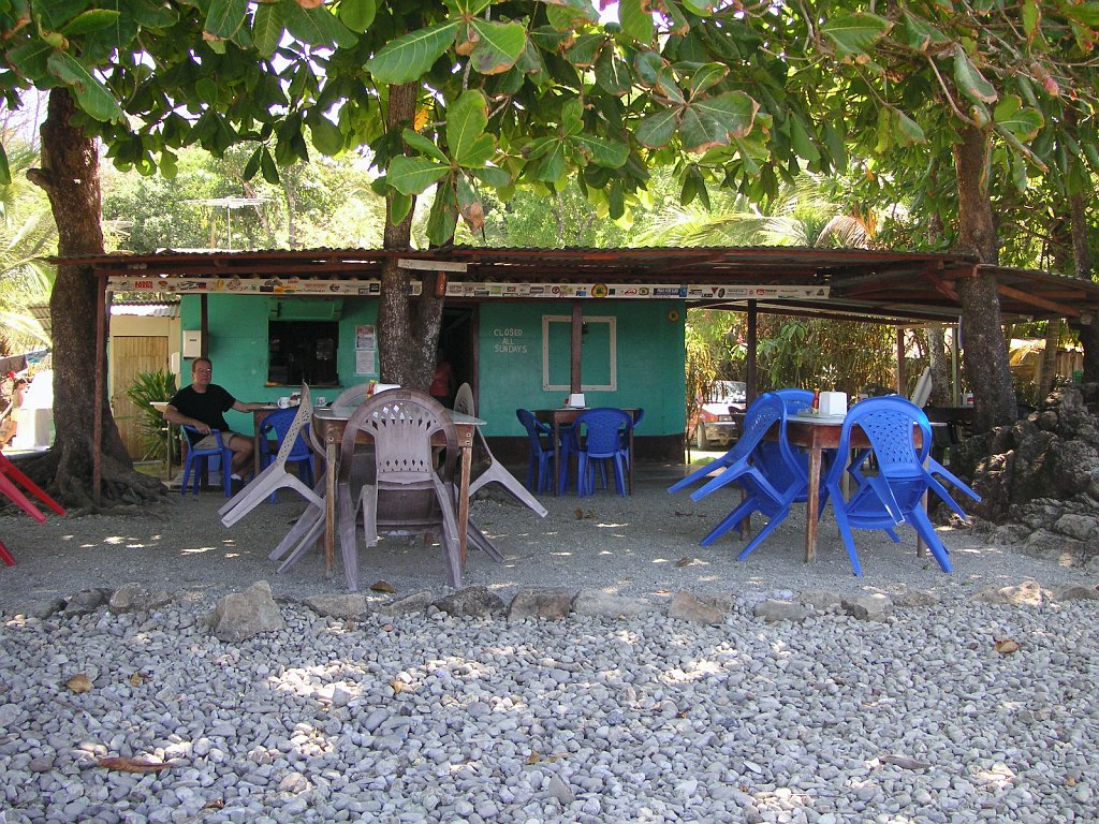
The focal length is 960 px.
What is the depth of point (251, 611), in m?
4.25
